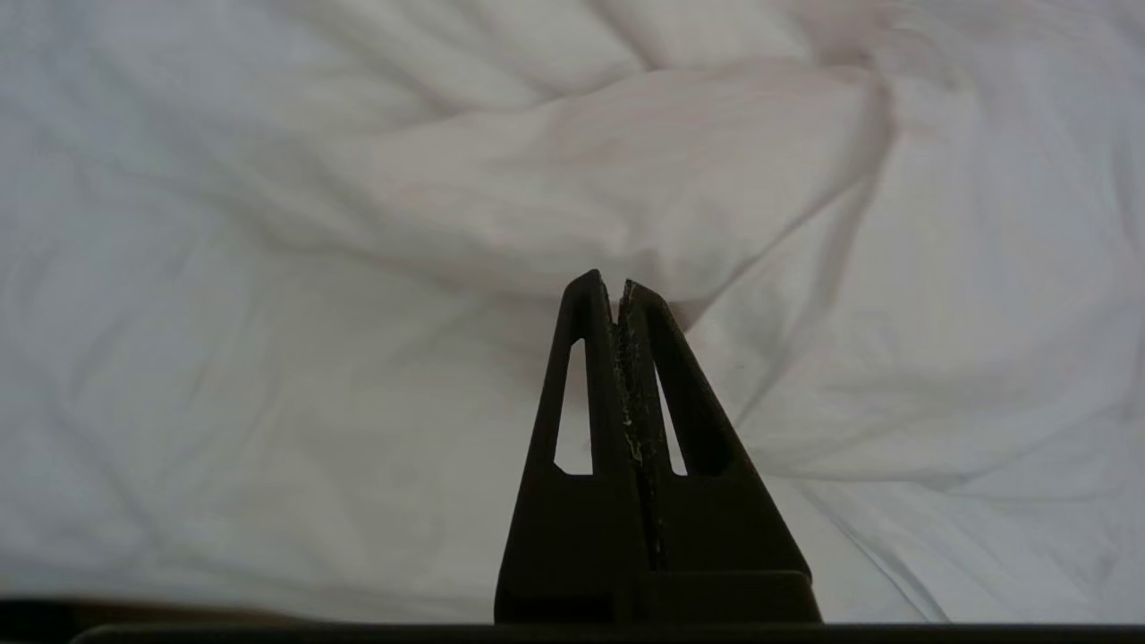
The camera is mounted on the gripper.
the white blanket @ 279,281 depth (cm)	27.8
